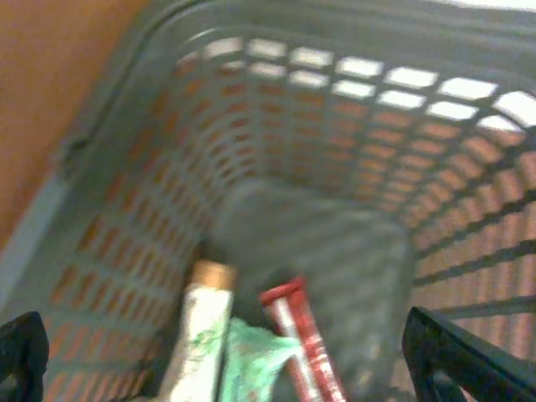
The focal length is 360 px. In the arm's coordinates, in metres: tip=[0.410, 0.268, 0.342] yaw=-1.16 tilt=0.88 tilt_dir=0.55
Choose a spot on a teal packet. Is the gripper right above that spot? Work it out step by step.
Teal packet: at (260, 351)
Spot straight below the gripper: (274, 353)
Offset right in the picture ~ -0.014 m
Offset up in the picture ~ 0.002 m
Picture right, in the arm's axes = (cos(yaw), sin(yaw)) = (cos(-1.16), sin(-1.16)) = (0.399, -0.917)
Picture up, in the arm's axes = (-sin(yaw), cos(yaw)) = (0.917, 0.399)
Move = offset right * picture right + offset up * picture up = -0.014 * (0.399, -0.917) + 0.002 * (0.917, 0.399) = (-0.004, 0.014) m
New position = tip + move = (0.410, 0.268) + (-0.004, 0.014) = (0.406, 0.282) m
Distance to move = sqrt((-0.004)**2 + 0.014**2) = 0.015 m
Lined up (within 0.02 m)? 0.015 < 0.02, so yes
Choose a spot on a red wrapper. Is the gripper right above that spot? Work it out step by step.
Red wrapper: at (285, 300)
Spot straight below the gripper: (274, 353)
Offset right in the picture ~ 0.012 m
Offset up in the picture ~ 0.053 m
Picture right, in the arm's axes = (cos(yaw), sin(yaw)) = (cos(-1.16), sin(-1.16)) = (0.399, -0.917)
Picture up, in the arm's axes = (-sin(yaw), cos(yaw)) = (0.917, 0.399)
Move = offset right * picture right + offset up * picture up = 0.012 * (0.399, -0.917) + 0.053 * (0.917, 0.399) = (0.053, 0.010) m
New position = tip + move = (0.410, 0.268) + (0.053, 0.010) = (0.463, 0.278) m
Distance to move = sqrt(0.053**2 + 0.010**2) = 0.054 m
Lined up (within 0.02 m)? 0.054 >= 0.02, so no
